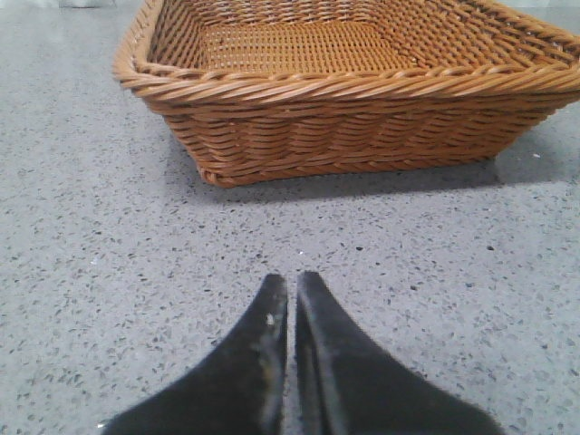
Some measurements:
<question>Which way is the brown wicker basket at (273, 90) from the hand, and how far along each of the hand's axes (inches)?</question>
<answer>Approximately 0.2 inches to the left, 2.0 inches up and 3.4 inches forward.</answer>
